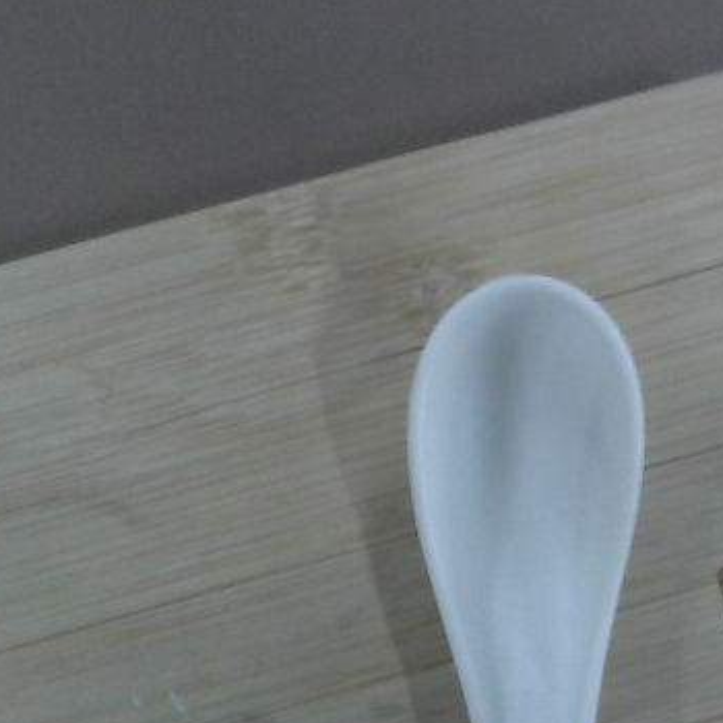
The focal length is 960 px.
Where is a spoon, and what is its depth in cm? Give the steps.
Location: (525, 405)
Opposite edges: (426, 562), (624, 562)
Size in the image = 624 − 426 = 198 px
True size ≈ 3.3 cm
Distance from the camera = focal length × true size ÷ size in the image = 960 × 3.3 ÷ 198 = 16.0 cm
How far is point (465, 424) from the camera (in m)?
0.161
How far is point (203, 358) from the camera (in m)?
0.166
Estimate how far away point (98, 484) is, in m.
0.164
